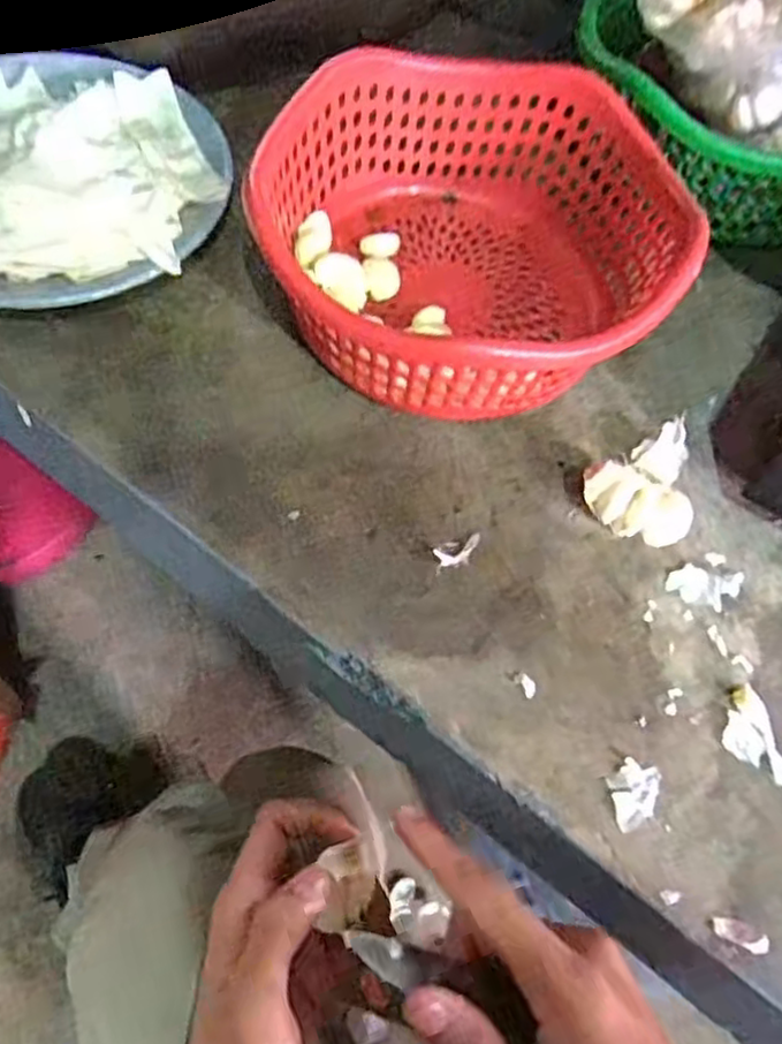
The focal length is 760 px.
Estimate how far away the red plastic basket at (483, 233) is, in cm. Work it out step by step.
Edge pixels: (249, 233), (710, 233)
Real size ≈ 25.5 cm
Size in the image = 710 − 249 = 461 px
Distance = focal length × real size / size in the image = 760 × 25.5 / 461 = 42.0 cm
